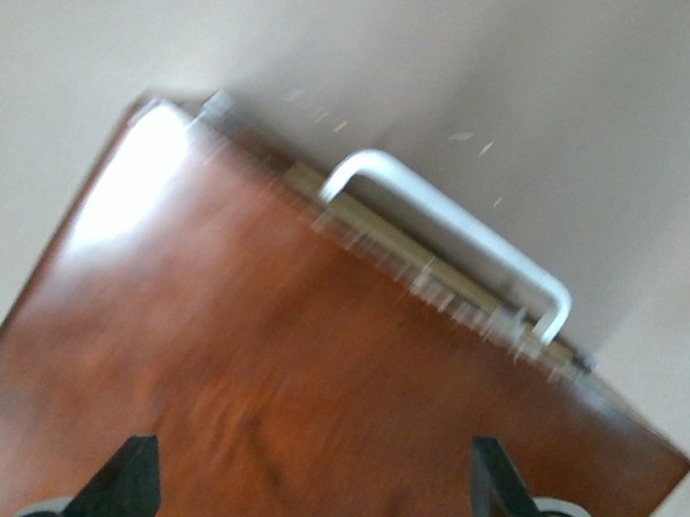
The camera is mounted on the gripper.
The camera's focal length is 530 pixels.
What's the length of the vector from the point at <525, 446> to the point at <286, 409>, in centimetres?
The distance is about 12.7 cm.
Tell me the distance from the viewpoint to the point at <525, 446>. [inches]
About 10.8 in.
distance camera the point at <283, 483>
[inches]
Estimated at 10.4 in.
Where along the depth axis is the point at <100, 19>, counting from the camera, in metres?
It's 0.380 m away.
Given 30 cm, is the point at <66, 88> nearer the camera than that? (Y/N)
N
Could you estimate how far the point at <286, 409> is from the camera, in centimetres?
I'd say 25.2 cm.
